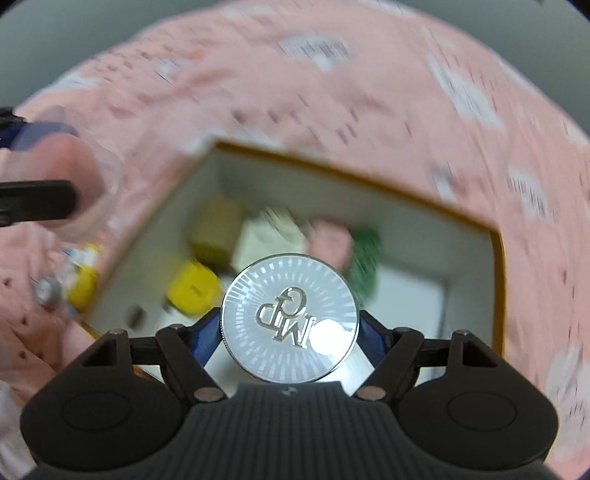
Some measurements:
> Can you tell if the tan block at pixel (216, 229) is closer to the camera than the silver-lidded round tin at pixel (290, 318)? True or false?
false
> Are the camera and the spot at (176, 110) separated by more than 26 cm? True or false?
true
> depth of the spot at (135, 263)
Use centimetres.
20.2
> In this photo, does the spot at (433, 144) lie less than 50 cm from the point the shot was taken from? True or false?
true
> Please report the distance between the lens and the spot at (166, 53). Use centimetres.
44.4
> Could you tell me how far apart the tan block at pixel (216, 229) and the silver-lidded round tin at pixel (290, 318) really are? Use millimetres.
167
